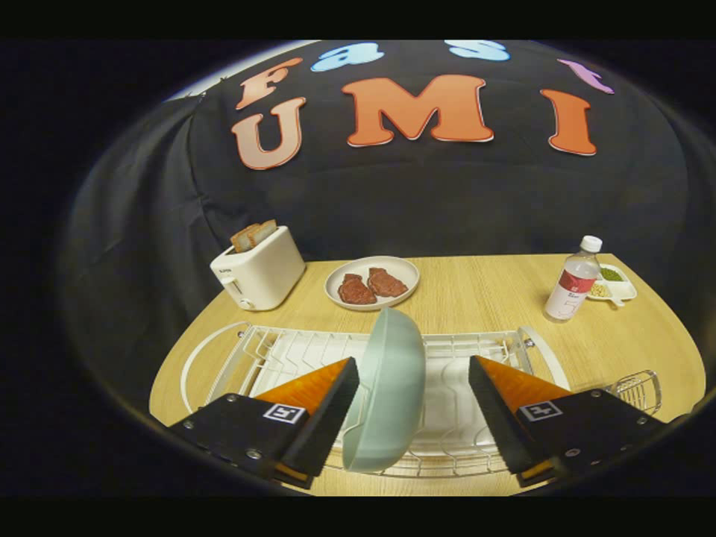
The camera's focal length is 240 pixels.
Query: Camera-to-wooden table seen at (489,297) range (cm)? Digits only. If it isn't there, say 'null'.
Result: 40.8
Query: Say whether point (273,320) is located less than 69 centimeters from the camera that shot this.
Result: yes
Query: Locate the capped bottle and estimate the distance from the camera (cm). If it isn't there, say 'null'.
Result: (573,281), 24.4 centimeters
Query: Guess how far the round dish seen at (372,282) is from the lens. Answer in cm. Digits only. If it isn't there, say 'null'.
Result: 51.3
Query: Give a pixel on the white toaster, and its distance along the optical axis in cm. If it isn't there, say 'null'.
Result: (260,276), 48.2 centimeters
